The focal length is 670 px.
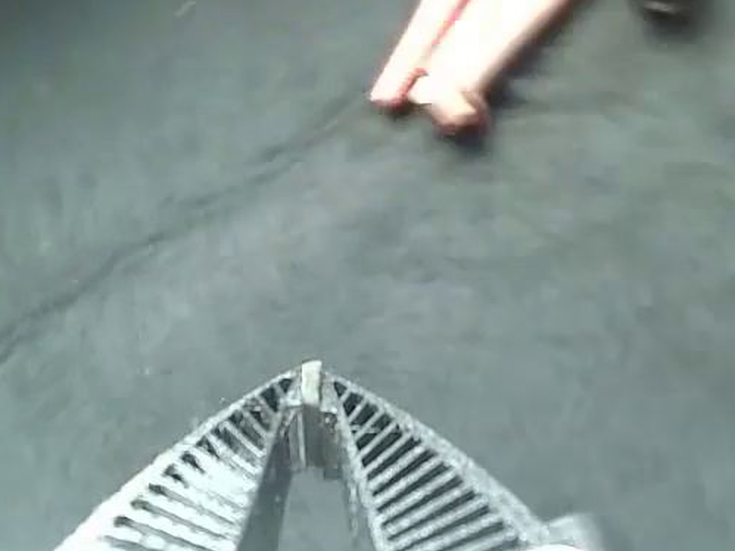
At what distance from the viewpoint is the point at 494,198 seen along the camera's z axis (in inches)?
6.33

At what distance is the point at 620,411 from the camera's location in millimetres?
141

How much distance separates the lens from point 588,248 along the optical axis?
151mm

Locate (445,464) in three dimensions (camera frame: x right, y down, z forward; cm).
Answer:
(1.2, 2.8, 9.9)

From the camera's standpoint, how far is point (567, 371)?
0.479 ft

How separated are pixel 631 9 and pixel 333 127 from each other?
0.080m

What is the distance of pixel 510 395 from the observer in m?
0.148

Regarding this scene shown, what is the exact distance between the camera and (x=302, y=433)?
12.0cm

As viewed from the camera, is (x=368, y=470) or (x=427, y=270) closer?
(x=368, y=470)

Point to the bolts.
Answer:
(495, 37)

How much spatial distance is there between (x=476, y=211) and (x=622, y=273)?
36 millimetres

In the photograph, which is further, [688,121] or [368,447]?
[688,121]

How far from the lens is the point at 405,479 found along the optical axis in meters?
0.097

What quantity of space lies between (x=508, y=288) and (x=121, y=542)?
0.324 feet

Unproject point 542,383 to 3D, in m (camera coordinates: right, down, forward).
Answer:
(0.038, 0.024, 0.147)

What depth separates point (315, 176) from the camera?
0.178 meters
